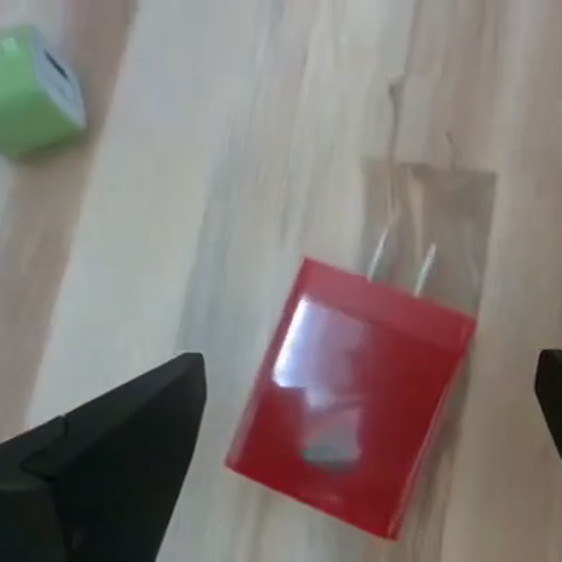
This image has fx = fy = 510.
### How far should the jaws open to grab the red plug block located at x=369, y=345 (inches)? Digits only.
1.7

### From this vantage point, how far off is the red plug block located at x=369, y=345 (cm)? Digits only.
12.3

